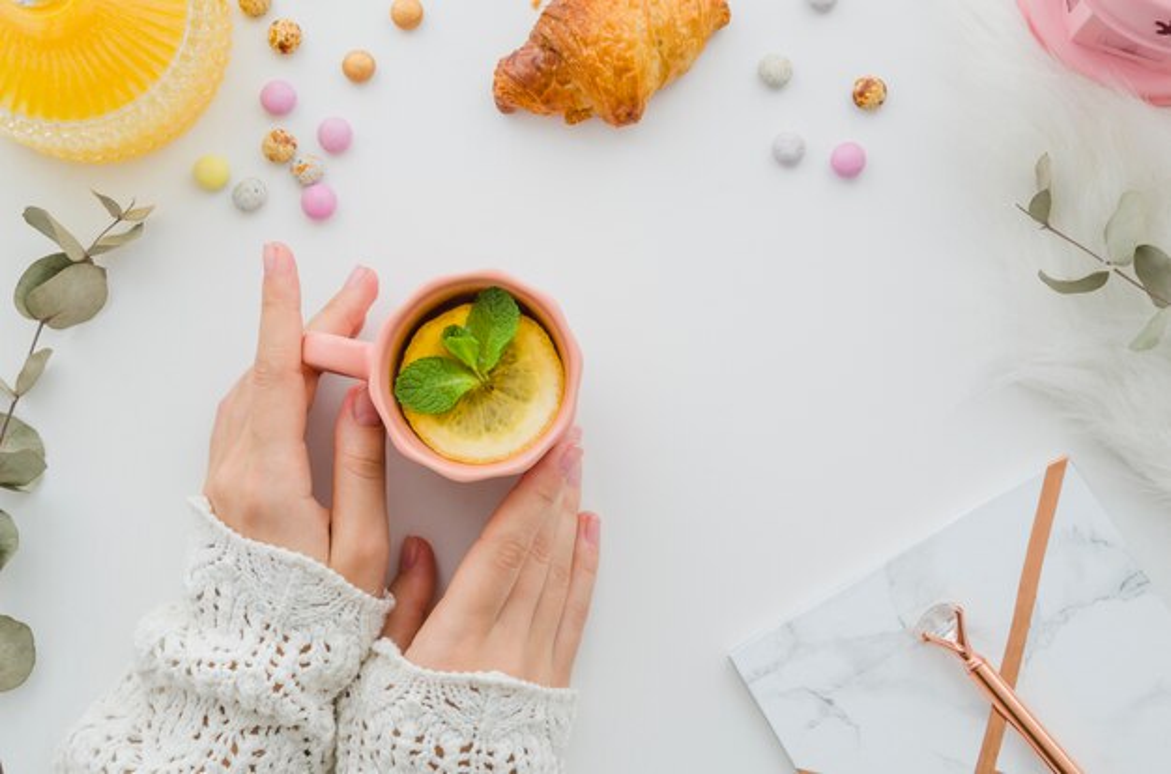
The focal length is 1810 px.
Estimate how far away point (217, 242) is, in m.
0.808
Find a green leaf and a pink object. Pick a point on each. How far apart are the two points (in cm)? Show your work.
Green leaf: at (433, 384), depth ≈ 72.3 cm
Pink object: at (401, 333), depth ≈ 73.7 cm
Difference across the image ≈ 2.5 cm
Depth difference = 73.7 - 72.3 = 1.4 cm
Distance = sqrt(difference across the image^2 + depth difference^2) = sqrt(2.5^2 + 1.4^2) = 2.9 cm
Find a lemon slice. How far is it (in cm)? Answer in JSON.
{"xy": [494, 402], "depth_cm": 74.1}
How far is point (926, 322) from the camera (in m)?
0.808
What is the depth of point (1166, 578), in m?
0.805
